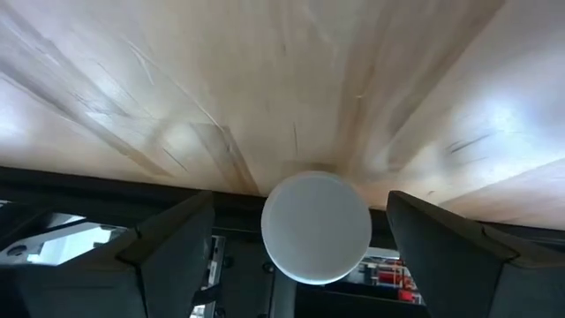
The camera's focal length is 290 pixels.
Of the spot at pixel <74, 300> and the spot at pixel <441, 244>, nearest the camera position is the spot at pixel <74, 300>.
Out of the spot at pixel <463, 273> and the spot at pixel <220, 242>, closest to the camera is the spot at pixel <463, 273>.
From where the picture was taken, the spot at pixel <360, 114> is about 6.9 cm away.
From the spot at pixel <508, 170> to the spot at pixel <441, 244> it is 3.8 cm.
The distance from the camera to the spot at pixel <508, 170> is 9.1 cm.
